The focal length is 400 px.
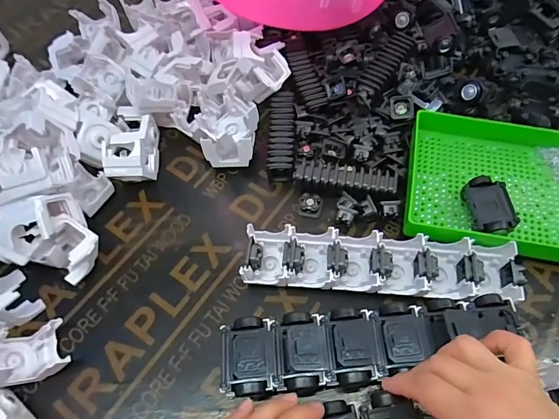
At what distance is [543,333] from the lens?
36.1 cm

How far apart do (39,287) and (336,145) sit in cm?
34.7

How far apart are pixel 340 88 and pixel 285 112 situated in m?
0.08

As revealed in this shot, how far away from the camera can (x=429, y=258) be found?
1.211 feet

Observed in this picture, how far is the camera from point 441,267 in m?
0.40

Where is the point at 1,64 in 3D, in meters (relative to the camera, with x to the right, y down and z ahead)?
(-0.363, -0.190, 0.549)

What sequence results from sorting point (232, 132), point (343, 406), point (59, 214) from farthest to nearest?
1. point (232, 132)
2. point (59, 214)
3. point (343, 406)

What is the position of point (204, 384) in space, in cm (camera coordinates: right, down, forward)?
(-6.7, 15.6, 36.4)

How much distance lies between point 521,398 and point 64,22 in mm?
755

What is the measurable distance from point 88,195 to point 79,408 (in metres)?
0.22

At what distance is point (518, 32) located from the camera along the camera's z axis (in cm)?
53.6

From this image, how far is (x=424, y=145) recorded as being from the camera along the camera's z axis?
1.487 feet

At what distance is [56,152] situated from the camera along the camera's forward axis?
0.45 meters

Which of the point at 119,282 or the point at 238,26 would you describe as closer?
the point at 119,282

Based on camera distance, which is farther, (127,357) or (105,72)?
(105,72)

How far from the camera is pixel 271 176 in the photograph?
0.46m

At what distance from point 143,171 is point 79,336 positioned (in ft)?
0.57

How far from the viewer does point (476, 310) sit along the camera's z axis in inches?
13.34

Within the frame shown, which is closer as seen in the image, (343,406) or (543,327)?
(343,406)

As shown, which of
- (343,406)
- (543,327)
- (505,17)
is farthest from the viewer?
(505,17)

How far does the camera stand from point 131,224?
1.490 feet

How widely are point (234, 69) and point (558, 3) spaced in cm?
46.2

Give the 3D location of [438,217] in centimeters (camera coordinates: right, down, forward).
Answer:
(16.6, 0.9, 41.0)
